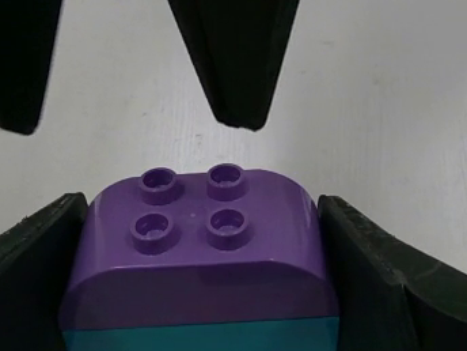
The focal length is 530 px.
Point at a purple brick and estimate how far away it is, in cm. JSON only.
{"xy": [215, 246], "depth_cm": 11.1}
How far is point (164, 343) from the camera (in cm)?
11.4
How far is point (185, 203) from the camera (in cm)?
12.4
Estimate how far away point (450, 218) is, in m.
0.388
